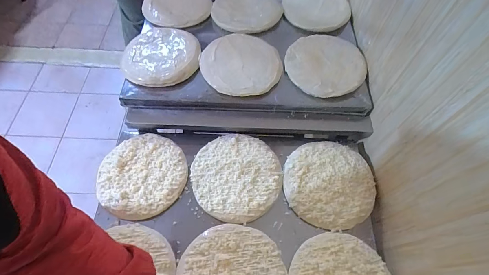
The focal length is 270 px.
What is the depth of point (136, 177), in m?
0.602
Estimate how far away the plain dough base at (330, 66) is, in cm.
69.3
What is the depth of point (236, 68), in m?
0.677
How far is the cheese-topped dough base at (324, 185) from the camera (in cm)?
60.9
